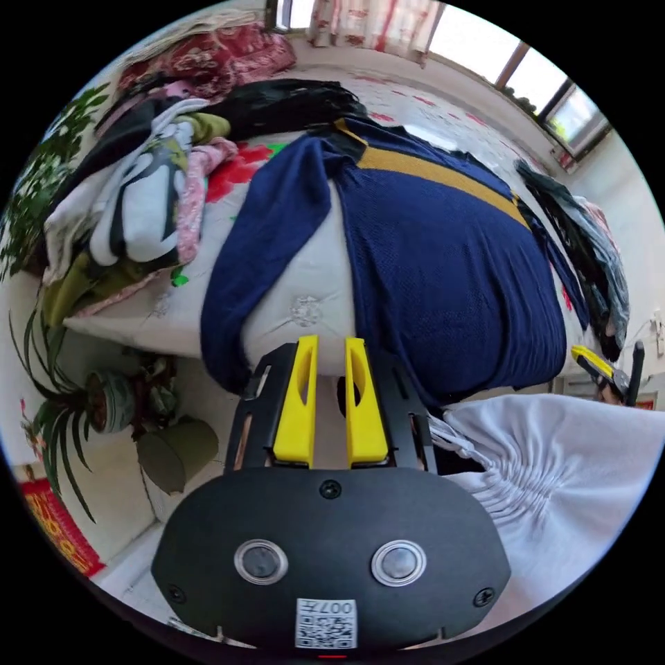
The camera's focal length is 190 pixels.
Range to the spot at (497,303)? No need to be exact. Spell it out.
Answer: twenty-three centimetres
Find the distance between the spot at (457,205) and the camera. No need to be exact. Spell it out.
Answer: twenty-five centimetres
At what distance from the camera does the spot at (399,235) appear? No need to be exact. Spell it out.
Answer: twenty-three centimetres
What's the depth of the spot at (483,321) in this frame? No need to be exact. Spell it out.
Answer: twenty-two centimetres
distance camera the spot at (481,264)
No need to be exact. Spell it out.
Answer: twenty-four centimetres
